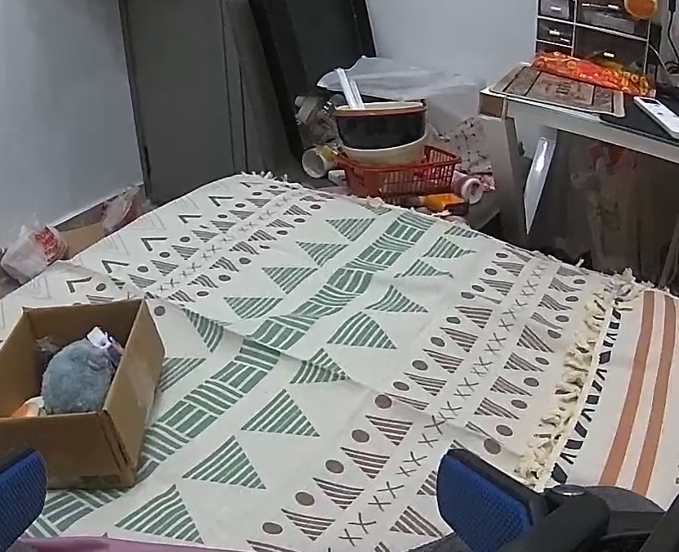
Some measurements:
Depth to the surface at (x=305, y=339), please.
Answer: The surface at (x=305, y=339) sits about 68 cm away.
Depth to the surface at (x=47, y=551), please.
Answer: The surface at (x=47, y=551) sits about 41 cm away.
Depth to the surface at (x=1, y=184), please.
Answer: The surface at (x=1, y=184) sits about 155 cm away.
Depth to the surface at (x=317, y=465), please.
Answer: The surface at (x=317, y=465) sits about 53 cm away.
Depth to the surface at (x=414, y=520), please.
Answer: The surface at (x=414, y=520) sits about 48 cm away.
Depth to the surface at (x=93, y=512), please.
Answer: The surface at (x=93, y=512) sits about 46 cm away.
